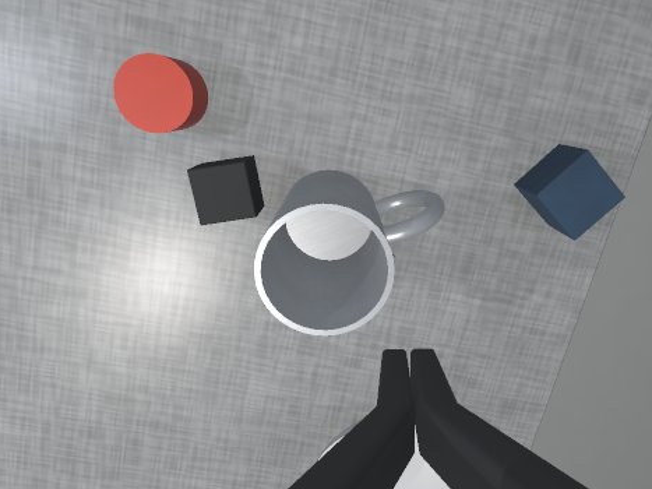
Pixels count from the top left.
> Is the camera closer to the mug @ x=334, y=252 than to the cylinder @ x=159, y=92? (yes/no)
no
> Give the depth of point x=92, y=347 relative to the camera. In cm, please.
Point x=92, y=347 sits about 36.8 cm away.
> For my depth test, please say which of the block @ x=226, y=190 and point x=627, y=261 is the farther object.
Point x=627, y=261.
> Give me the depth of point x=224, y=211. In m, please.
0.301 m from the camera.
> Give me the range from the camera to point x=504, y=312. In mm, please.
Depth: 352 mm.
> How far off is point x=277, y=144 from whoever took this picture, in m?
Roughly 0.322 m.
